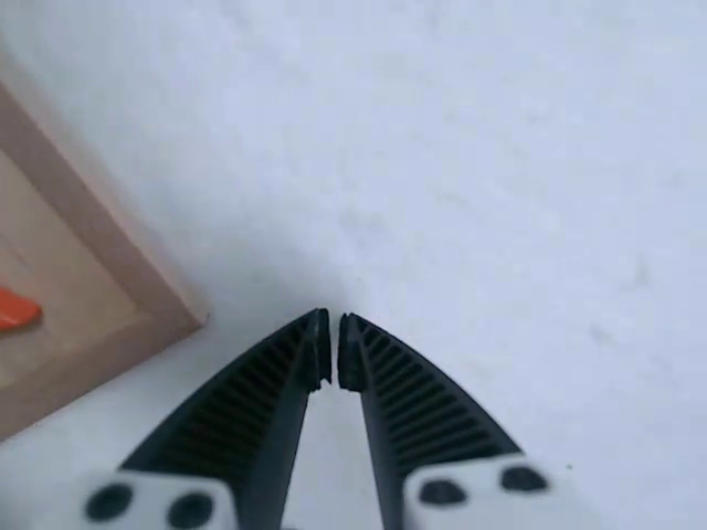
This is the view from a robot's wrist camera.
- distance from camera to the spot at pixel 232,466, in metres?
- 0.083 metres.
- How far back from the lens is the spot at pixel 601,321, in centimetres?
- 12.9 centimetres.
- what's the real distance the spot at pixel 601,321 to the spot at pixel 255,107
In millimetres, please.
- 100 millimetres.
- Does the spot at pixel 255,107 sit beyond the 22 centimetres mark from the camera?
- Nope.
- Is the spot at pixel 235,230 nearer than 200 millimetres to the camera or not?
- Yep.
